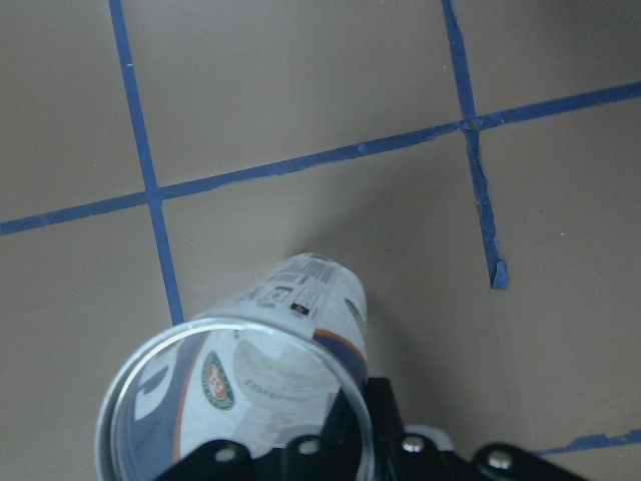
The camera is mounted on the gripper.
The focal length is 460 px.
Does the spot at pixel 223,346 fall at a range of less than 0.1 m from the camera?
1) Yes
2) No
2) No
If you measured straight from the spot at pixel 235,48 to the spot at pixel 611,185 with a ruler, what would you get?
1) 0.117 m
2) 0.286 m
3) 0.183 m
2) 0.286 m
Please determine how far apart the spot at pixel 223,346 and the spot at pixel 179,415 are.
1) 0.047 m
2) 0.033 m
2) 0.033 m
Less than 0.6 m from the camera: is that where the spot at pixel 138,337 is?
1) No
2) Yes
2) Yes
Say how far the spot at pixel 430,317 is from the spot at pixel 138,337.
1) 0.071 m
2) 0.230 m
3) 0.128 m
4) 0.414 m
2) 0.230 m
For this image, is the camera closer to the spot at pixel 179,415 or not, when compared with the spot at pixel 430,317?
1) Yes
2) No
1) Yes
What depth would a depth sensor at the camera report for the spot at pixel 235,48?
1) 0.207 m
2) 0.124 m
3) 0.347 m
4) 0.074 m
3) 0.347 m
